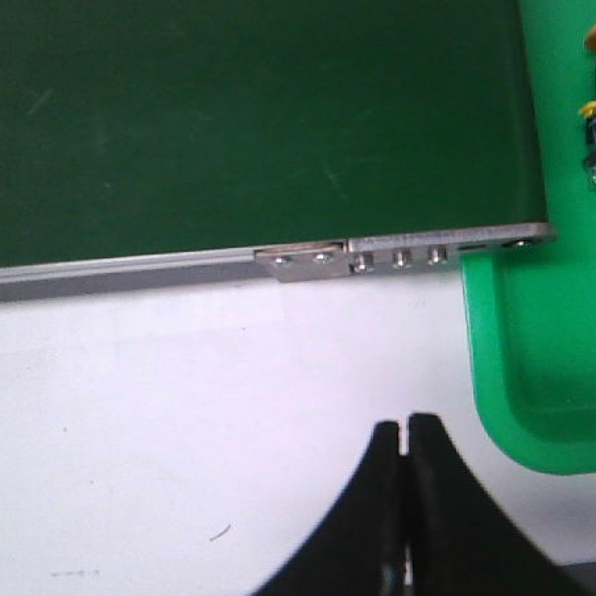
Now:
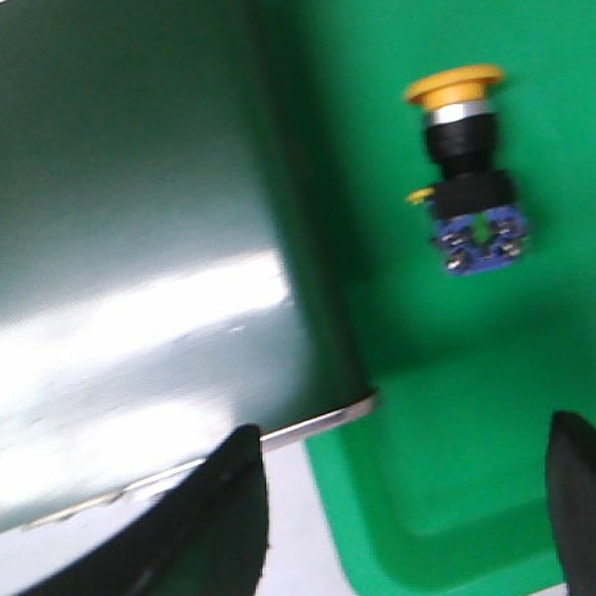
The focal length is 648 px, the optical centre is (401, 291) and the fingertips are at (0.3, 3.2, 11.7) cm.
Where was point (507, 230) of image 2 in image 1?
out of view
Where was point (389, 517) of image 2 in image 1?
[520, 381]
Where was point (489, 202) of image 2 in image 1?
out of view
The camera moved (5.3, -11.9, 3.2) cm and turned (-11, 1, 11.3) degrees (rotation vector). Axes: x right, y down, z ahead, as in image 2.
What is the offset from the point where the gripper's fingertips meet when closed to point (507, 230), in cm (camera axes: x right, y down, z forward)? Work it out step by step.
Same point in image 1: out of view, so can't triangulate
Depth by eye ≈ 24.8 cm
Right of the camera = (x − centre x) × depth / focal length = (507 − 401) × 24.8 / 648 = 4.1 cm
Down from the camera = (y − centre y) × depth / focal length = (230 − 291) × 24.8 / 648 = -2.3 cm
Offset = (right, down, depth) − fingertips = (4.1, -2.3, 24.8) − (0.3, 3.2, 11.7) = (3.8, -5.5, 13.1) cm
Between the fingers? no
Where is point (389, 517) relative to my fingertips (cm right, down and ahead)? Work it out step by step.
Same point in image 1: (520, 381)
Lens distortion: small
With the camera's turn undone = (520, 381) rotated by (11, -1, -11.3) degrees = (511, 233)
Disparity in y = 233 − 517 = -284 px
Pixels from centre = 233 − 291 = -58 px
Depth = (focal length × move down − pixels from centre × move ahead) / disparity = (648 × (-11.9) − (-58) × 3.2) / (-284) = (-7711.2 − (-185.6)) / (-284) = -7525.6 / (-284) = 26.5 cm
Right of the camera = (x − centre x) × depth / focal length = (389 − 401) × 26.5 / 648 = -0.5 cm
Down from the camera = (y − centre y) × depth / focal length = (517 − 291) × 26.5 / 648 = 9.2 cm
Offset = (right, down, depth) − fingertips = (-0.5, 9.2, 26.5) − (0.3, 3.2, 11.7) = (-0.8, 6.0, 14.8) cm
Between the fingers? no
